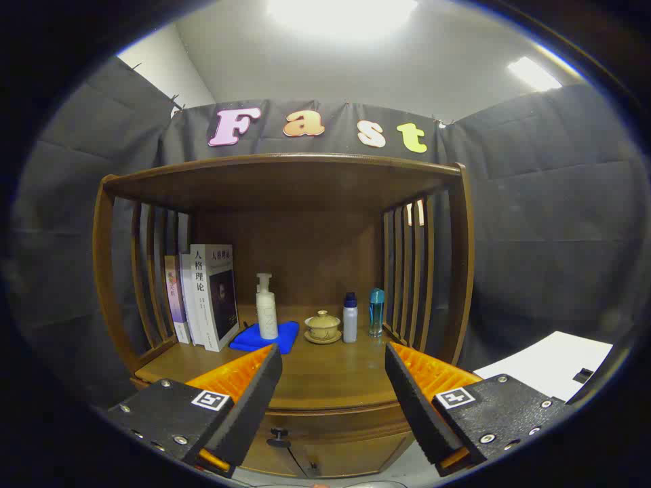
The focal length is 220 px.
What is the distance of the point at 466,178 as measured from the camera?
25.8cm

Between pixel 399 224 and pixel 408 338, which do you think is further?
pixel 399 224

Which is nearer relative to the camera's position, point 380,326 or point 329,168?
point 329,168

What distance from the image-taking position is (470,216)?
0.254 metres

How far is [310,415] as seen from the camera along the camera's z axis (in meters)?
0.220

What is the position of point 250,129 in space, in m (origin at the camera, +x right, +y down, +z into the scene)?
(-0.420, -0.737, 1.039)

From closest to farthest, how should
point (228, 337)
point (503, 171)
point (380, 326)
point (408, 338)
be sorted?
point (408, 338), point (228, 337), point (380, 326), point (503, 171)

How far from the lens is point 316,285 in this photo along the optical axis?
22.96 inches

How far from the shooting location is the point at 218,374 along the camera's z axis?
89 mm

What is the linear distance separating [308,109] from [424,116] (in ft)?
2.497

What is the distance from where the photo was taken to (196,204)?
42.2cm

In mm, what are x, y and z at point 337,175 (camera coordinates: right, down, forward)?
(16, -108, 292)

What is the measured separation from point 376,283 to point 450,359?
1.197 ft

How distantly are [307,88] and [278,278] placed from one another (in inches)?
58.95

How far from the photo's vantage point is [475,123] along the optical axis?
899 mm

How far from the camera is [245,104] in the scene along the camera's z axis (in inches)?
41.28

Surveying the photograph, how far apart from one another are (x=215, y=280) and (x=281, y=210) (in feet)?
0.869
